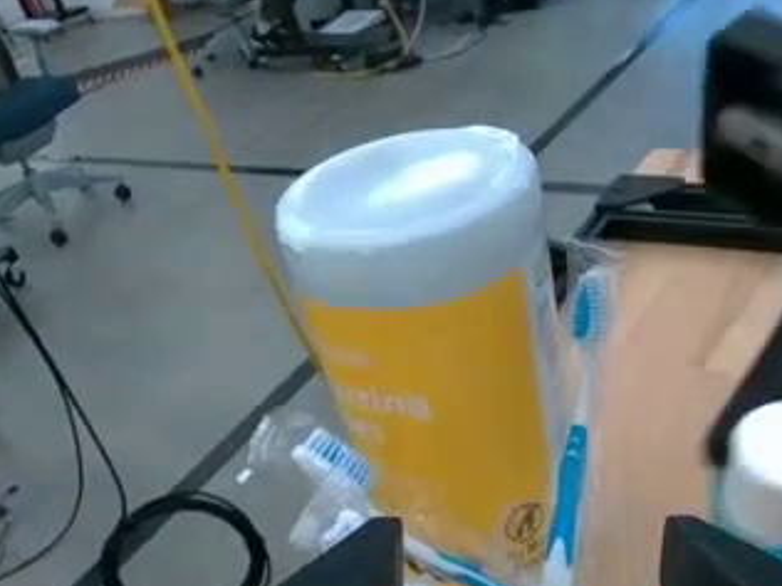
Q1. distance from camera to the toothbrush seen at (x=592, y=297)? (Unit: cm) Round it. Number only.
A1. 33

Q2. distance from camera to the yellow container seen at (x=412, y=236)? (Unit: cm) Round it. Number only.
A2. 28

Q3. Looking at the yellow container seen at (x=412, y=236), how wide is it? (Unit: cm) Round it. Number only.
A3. 10

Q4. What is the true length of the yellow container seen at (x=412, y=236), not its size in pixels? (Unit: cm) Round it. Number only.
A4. 18

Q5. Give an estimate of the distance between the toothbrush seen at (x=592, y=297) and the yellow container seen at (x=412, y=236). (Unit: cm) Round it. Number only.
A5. 9

